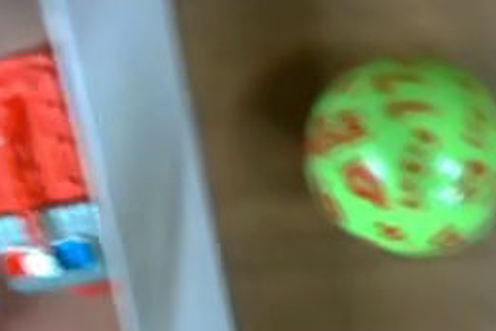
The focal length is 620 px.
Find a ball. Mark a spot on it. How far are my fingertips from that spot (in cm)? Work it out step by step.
Where the fingertips would meet: at (274, 323), depth ≈ 9.5 cm
Ball: at (409, 145), depth ≈ 17.7 cm
Forward = object depth - fingertip depth = 17.7 - 9.5 = 8.2 cm
Right of the fingertips ≈ 3.8 cm
Down from the fingertips ≈ -2.1 cm
Total distance = sqrt(forward^2 + right^2 + down^2) = sqrt(8.2^2 + 3.8^2 + (-2.1)^2) = 9.3 cm
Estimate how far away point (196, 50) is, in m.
0.243
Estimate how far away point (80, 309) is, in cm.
27.9
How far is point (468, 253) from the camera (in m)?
0.250
